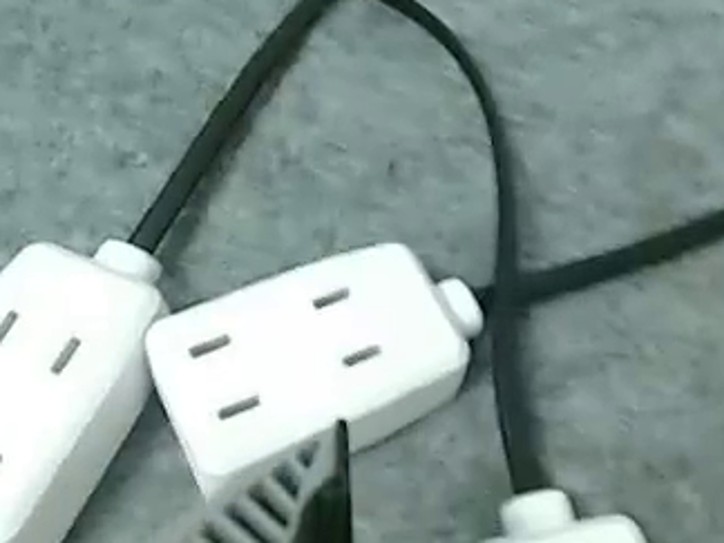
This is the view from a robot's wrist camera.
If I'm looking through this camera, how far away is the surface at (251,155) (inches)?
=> The camera is 8.3 inches from the surface at (251,155).
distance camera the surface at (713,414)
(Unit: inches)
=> The surface at (713,414) sits about 7.2 inches away.
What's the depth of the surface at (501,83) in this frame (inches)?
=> Somewhere near 8.6 inches.
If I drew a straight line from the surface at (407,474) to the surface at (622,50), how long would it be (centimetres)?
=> Around 10.8 centimetres.
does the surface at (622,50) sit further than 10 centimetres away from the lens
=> Yes.
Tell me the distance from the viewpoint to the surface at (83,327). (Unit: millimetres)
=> Close to 172 millimetres.
